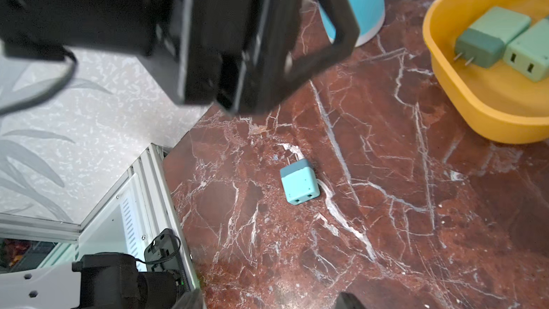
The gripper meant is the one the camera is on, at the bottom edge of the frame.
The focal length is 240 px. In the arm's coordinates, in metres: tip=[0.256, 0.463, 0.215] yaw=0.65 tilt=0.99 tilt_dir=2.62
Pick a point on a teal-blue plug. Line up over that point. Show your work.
Teal-blue plug: pixel (299, 180)
Where the gripper would land: (364, 289)
Gap right in the picture ≈ -0.056 m
Gap up in the picture ≈ 0.116 m
Picture right, in the arm's axes = (cos(yaw), sin(yaw)) = (cos(0.65), sin(0.65)) = (0.796, 0.605)
Picture up, in the arm's axes = (-sin(yaw), cos(yaw)) = (-0.605, 0.796)
Move = gap right · picture right + gap up · picture up = -0.056 · (0.796, 0.605) + 0.116 · (-0.605, 0.796) = (-0.115, 0.058) m
Target = tip + move = (0.256, 0.463) + (-0.115, 0.058) = (0.141, 0.521) m
Length of the move = √((-0.115)² + 0.058²) = 0.129 m
Lined up before the move (within 0.02 m)? 0.129 ≥ 0.02, so no
